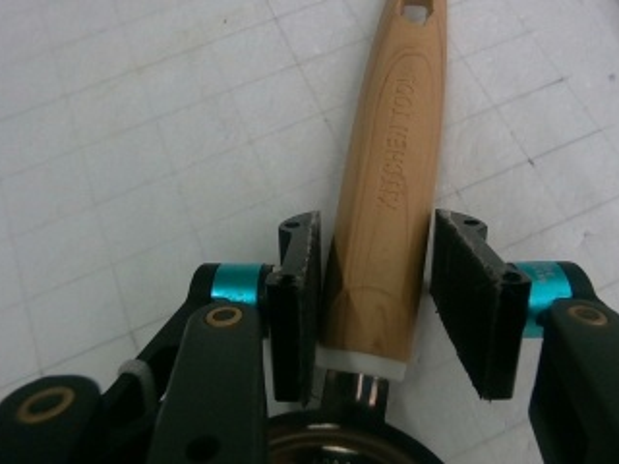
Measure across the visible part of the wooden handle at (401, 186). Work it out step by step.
Actual size ≈ 2.0 cm
Opposite edges: (344, 179), (434, 191)
Size in the image = √((434 - 344)² + (191 - 179)²) = 91 px
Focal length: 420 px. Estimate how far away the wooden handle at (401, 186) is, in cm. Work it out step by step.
Depth = focal length · actual size / size in the image = 420 · 2.0 / 91 = 9.2 cm
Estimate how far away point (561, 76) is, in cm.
12.8
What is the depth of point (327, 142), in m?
0.124
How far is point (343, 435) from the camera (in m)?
0.076
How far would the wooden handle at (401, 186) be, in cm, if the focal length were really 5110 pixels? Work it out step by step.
Depth = focal length · actual size / size in the image = 5110 · 2.0 / 91 = 112.3 cm
